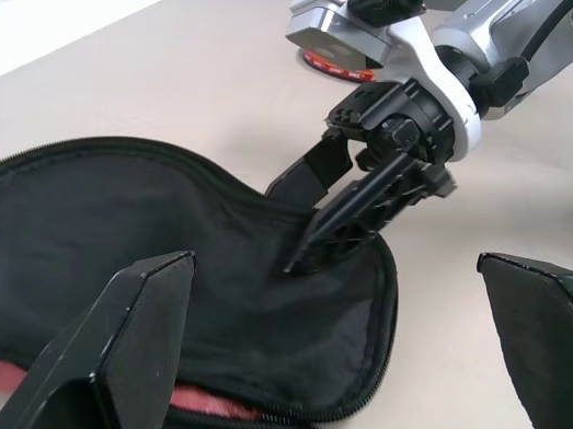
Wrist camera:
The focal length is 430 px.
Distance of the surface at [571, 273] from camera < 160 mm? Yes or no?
yes
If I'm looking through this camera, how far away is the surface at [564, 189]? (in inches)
13.1 in
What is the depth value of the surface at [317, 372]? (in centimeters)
20.6 cm
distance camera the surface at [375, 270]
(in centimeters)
24.8 cm
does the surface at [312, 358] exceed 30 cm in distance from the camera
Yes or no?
no
